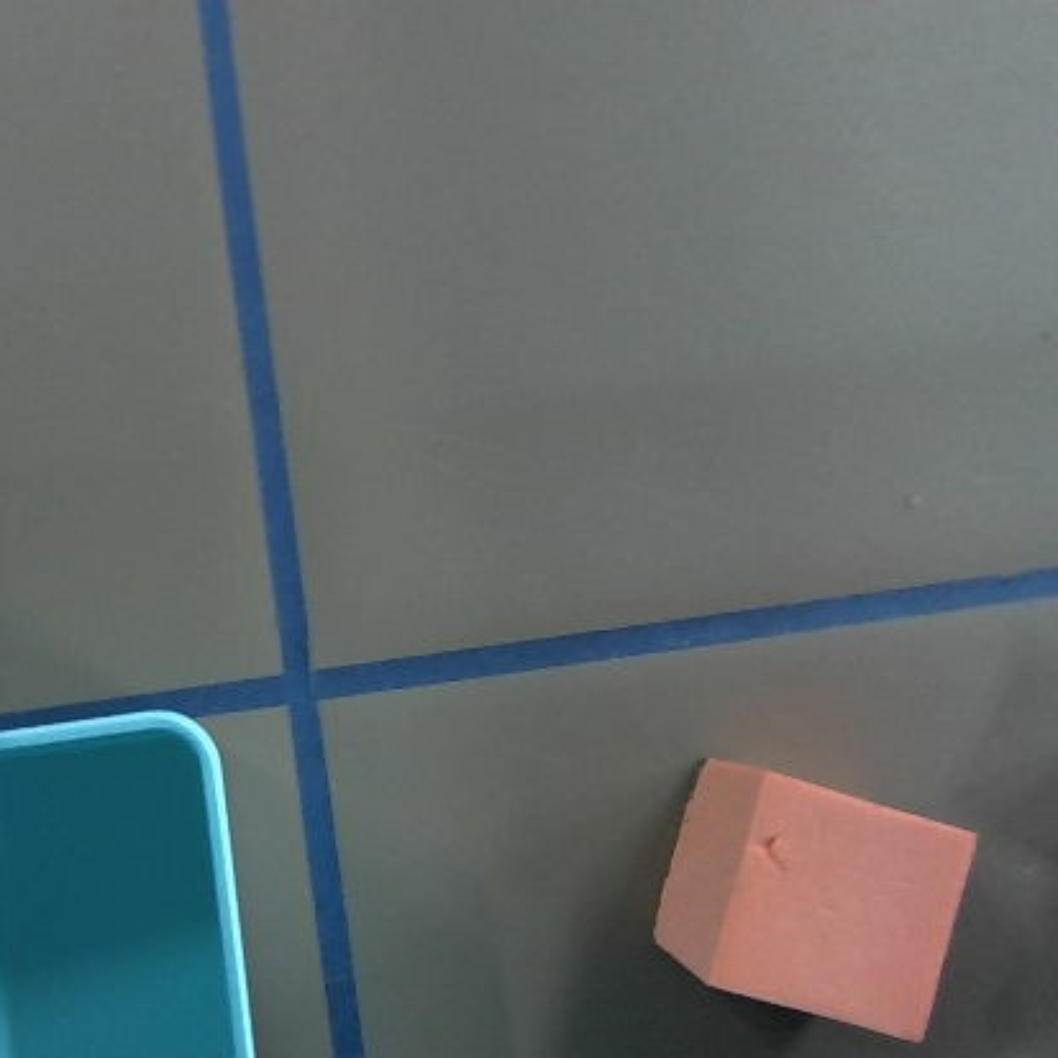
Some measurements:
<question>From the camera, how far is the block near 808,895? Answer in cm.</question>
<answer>approximately 32.8 centimeters</answer>
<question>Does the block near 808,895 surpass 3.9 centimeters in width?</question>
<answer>yes</answer>
